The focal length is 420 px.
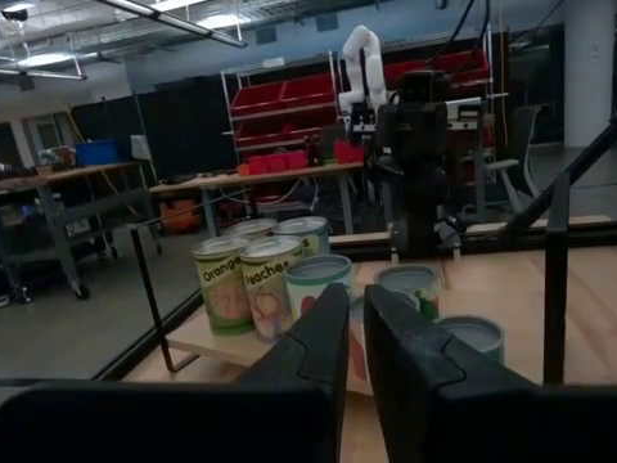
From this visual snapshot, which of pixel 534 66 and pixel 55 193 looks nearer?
pixel 55 193

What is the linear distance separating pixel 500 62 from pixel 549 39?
38.74 inches

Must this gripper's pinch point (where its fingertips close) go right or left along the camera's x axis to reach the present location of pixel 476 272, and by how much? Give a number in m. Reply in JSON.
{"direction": "right", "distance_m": 0.256}

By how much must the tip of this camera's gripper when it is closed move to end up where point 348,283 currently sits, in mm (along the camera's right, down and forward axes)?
(24, 29, 280)

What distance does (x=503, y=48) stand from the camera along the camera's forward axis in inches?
160.41

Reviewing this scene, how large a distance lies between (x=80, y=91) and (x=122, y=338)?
366.5cm

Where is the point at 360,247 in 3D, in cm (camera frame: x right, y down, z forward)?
(10.5, 3.2, 83.5)

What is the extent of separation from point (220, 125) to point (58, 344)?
267.0cm

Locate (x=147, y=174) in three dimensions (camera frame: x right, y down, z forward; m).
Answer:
(-1.608, -0.571, 4.225)

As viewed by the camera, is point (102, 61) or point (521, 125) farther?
point (102, 61)

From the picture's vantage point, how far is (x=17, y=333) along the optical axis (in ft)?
9.668

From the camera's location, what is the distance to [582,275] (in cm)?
58.6

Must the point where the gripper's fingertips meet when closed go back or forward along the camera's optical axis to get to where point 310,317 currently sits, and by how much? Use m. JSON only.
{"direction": "back", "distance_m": 0.026}

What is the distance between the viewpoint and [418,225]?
2.388 feet

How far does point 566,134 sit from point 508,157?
211.3 cm

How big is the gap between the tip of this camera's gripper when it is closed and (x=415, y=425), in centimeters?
4.2

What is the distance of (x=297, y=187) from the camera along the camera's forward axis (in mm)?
3769

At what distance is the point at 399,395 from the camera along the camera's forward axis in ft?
0.254

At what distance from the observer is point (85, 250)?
12.964 ft

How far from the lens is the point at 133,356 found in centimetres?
53.3

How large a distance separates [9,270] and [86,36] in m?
2.952

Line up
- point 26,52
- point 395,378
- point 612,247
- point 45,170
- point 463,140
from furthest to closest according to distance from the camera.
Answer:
point 26,52, point 45,170, point 612,247, point 463,140, point 395,378

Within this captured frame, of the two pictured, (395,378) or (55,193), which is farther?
(55,193)

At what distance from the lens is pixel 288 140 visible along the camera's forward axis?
4.011m

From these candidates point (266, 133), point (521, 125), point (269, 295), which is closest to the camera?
point (269, 295)

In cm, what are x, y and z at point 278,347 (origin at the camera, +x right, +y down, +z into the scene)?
(-0.5, 2.0, 7.1)

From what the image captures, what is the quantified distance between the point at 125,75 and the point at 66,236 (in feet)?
8.205
